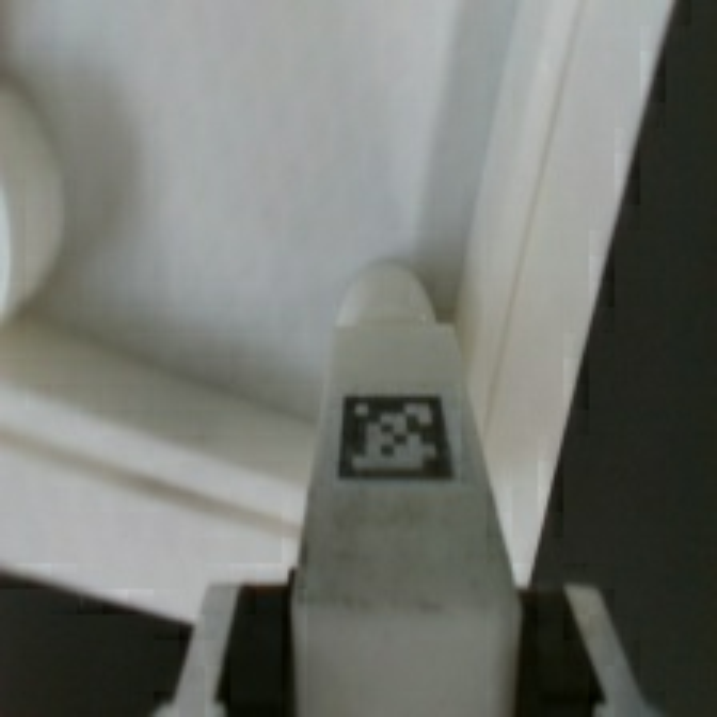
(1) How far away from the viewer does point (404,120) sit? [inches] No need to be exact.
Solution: approximately 6in
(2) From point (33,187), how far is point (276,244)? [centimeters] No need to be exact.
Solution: approximately 6cm
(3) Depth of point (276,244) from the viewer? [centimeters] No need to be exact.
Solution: approximately 15cm
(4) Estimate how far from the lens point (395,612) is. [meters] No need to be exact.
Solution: approximately 0.06m
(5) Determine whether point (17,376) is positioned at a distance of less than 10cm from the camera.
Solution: no
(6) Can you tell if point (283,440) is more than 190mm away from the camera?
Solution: no
